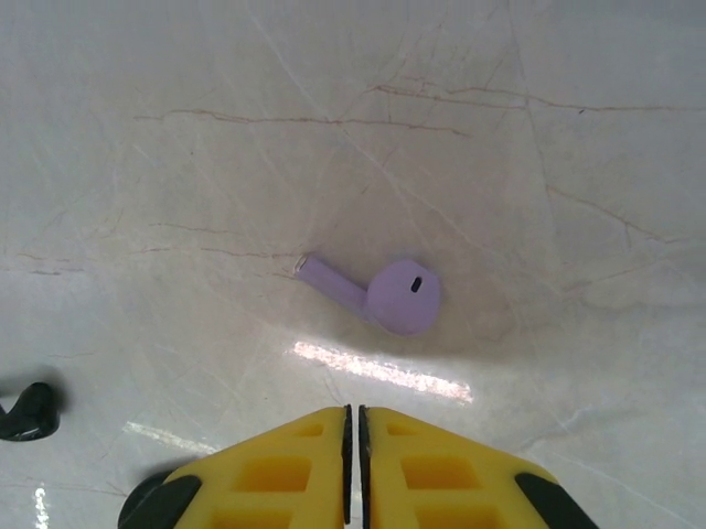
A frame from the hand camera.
1. What is the Euclidean distance between the surface at (312, 418) and the pale lavender stemmed plastic earbud at (381, 291)?
approx. 0.033 m
2. What is the Euclidean distance between the beige marbled tabletop at (552, 110) and the small black earbud at (25, 413)?
approx. 0.161 m
3. What is the Euclidean distance between the surface at (522, 205) and the surface at (157, 40)?
approx. 0.085 m
4. What is the Euclidean distance between the surface at (245, 349) and the surface at (667, 205)?
approx. 0.101 m
5. What is the Euclidean distance between the surface at (399, 87) and the surface at (36, 192)?
approx. 0.095 m
6. Find the difference in distance from the camera, the small black earbud at (25, 413) versus the beige marbled tabletop at (552, 110).
approx. 0.046 m
